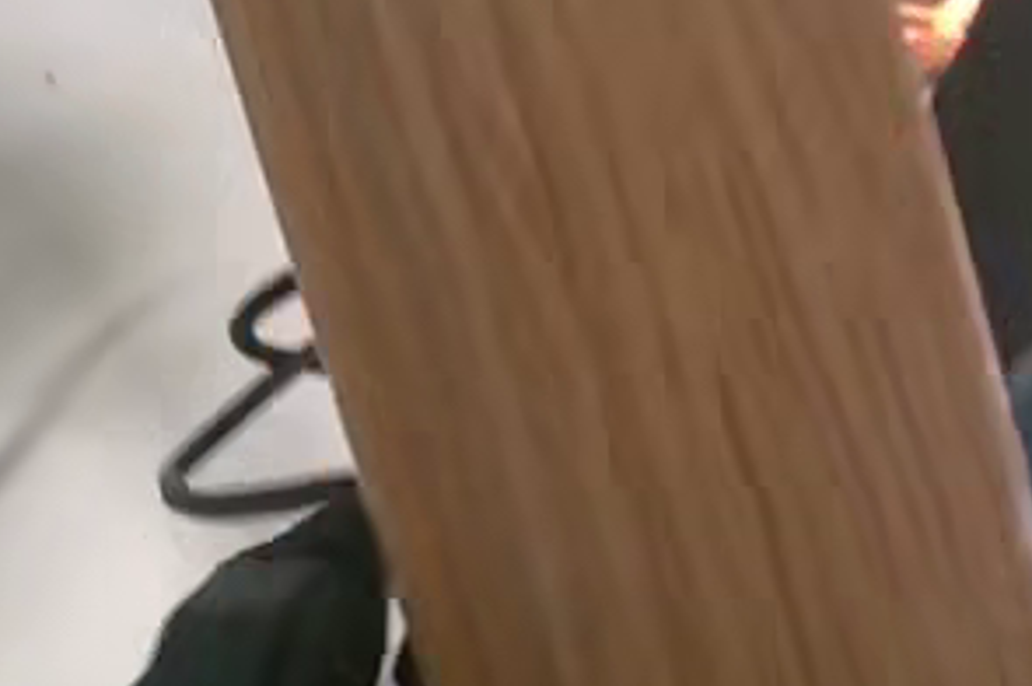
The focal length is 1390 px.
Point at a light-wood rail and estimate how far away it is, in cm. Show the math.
Location: (655, 463)
Endpoints: (373, 517), (985, 329)
Size in the image = √((985 − 373)² + (517 − 329)²) = 640 px
Real size ≈ 3.5 cm
Distance from the camera = focal length × real size ÷ size in the image = 1390 × 3.5 ÷ 640 = 7.6 cm
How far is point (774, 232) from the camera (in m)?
0.076
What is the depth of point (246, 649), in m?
0.086
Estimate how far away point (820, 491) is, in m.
0.075
